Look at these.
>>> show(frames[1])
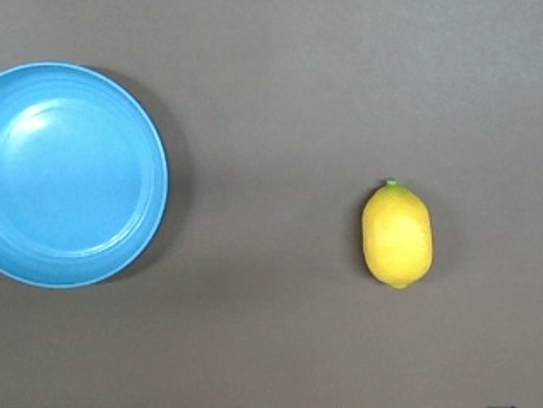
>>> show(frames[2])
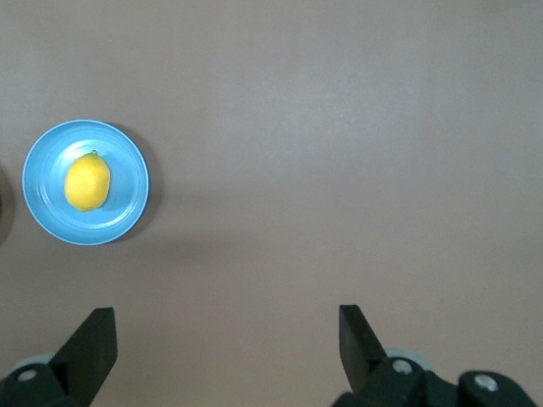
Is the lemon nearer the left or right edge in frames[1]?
right
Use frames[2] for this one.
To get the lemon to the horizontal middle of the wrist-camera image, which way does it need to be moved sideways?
right
